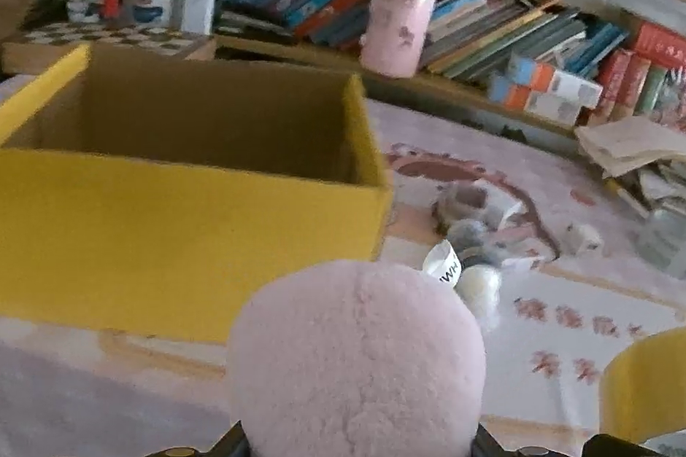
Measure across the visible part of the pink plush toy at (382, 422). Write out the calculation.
Actual size: about 5.2 cm
Edges: (241, 422), (476, 423)
Size in pixels = sqrt((476 - 241)^2 + (423 - 422)^2) = 235 px
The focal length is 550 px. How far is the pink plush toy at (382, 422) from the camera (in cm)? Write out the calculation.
Distance = focal length * actual size / size in pixels = 550 * 5.2 / 235 = 12.2 cm
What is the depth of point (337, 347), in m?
0.116
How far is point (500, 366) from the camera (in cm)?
37.3
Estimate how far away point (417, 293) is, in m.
0.125
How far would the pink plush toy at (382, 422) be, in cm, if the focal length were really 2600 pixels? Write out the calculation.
Distance = focal length * actual size / size in pixels = 2600 * 5.2 / 235 = 57.5 cm
